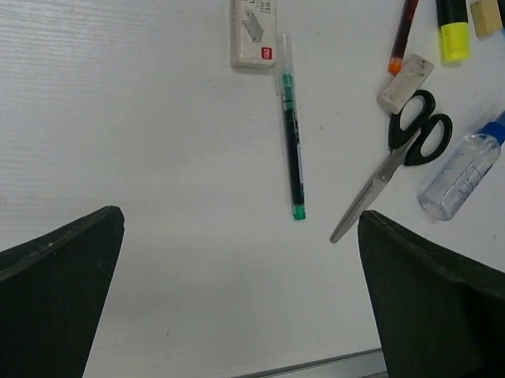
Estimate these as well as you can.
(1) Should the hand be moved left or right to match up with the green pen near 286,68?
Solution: right
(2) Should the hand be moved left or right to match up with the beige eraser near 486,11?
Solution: right
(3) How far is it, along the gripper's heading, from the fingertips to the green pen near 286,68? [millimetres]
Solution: 164 mm
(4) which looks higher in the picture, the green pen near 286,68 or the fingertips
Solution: the green pen near 286,68
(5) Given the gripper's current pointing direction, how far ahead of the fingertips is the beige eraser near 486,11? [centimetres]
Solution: 26.2 cm
